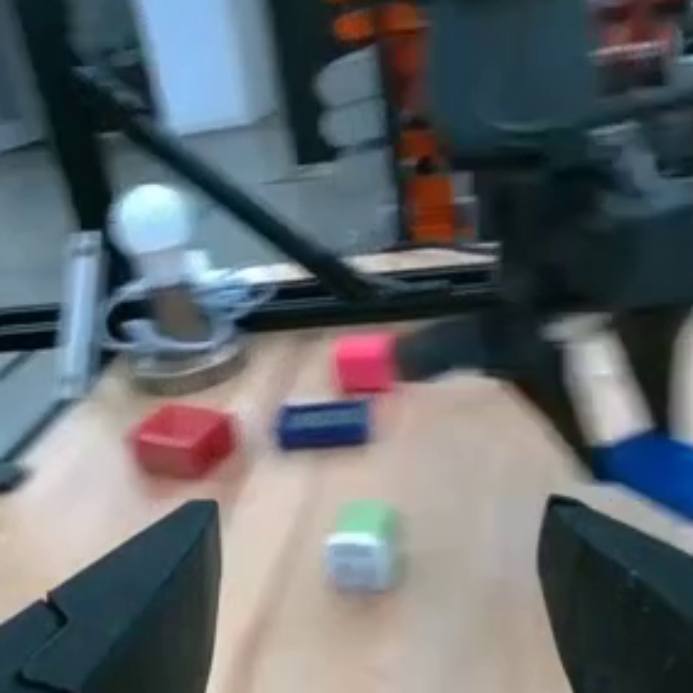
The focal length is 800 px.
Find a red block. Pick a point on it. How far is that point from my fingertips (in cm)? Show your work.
Where the fingertips would meet: pixel (378, 530), depth ≈ 10.9 cm
Red block: pixel (185, 438), depth ≈ 49.7 cm
Ahead = object depth - fingertip depth = 49.7 - 10.9 = 38.8 cm
Right of the fingertips ≈ -8.3 cm
Down from the fingertips ≈ 0.9 cm
Distance = √(ahead² + right² + down²) = √(38.8² + (-8.3)² + 0.9²) = 39.7 cm
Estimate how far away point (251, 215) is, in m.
0.656
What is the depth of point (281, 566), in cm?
40.9
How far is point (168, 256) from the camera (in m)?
0.600
